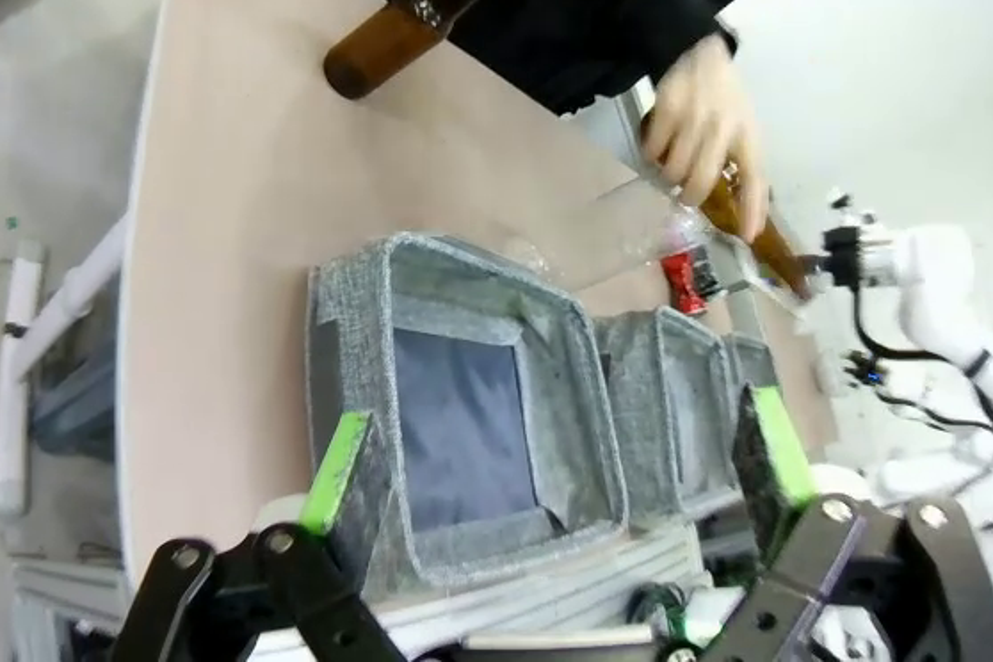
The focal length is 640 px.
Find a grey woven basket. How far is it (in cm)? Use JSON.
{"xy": [415, 287], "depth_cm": 50.8}
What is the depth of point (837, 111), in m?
2.92
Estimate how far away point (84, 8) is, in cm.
130.9
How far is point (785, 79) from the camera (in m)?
3.04
